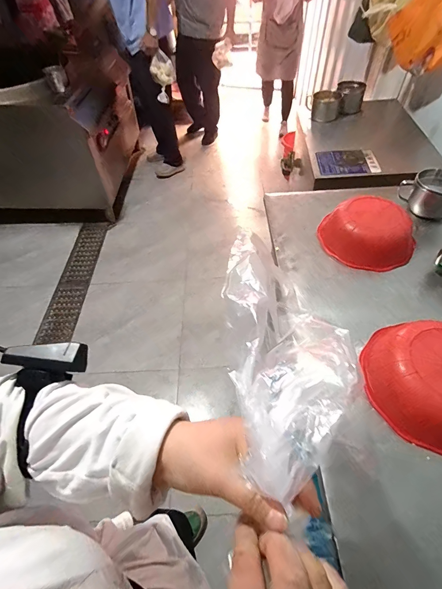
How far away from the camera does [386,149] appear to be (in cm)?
143.2

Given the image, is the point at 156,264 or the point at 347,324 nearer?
the point at 347,324

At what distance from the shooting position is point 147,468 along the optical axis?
220 millimetres

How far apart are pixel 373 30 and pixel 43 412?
213.1 centimetres

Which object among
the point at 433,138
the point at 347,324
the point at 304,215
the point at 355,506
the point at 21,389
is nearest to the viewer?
the point at 21,389

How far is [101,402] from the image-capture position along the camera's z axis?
10.22 inches

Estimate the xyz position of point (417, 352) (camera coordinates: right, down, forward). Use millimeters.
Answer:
(370, 110, 540)

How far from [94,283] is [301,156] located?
1454 millimetres

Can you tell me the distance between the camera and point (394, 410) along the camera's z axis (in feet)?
1.75

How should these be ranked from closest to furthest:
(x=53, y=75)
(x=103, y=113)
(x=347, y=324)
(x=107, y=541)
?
(x=107, y=541) → (x=347, y=324) → (x=53, y=75) → (x=103, y=113)

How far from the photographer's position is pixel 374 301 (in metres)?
0.72

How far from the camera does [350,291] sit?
0.75 metres

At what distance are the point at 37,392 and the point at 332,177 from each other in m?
1.17

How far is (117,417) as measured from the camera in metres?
0.25

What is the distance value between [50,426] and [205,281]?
5.121ft

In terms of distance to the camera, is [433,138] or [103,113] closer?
[433,138]

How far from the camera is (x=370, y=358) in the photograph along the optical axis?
602mm

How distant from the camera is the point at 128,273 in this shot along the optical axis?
1.93 metres

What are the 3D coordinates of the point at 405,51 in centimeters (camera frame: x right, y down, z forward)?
(76.7, -100.3, 120.1)

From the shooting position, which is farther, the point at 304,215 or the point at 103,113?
the point at 103,113

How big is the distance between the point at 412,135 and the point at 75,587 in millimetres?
1808

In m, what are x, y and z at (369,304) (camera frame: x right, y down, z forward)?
(0.372, 0.024, 0.720)

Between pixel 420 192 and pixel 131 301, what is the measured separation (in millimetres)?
1538
